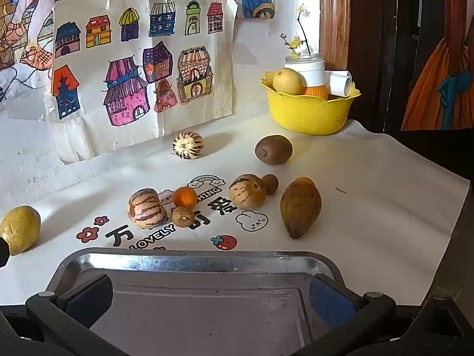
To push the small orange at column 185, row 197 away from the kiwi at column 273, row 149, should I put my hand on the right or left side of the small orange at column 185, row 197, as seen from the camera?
right
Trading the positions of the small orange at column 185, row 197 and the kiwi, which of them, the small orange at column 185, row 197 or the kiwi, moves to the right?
the small orange
